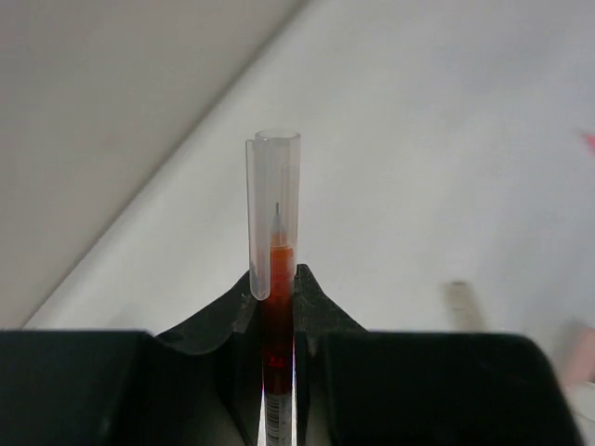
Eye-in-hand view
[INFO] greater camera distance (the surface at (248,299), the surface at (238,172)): surface at (238,172)
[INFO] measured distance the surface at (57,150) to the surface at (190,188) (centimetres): 16.6
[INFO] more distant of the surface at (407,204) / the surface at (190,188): surface at (190,188)
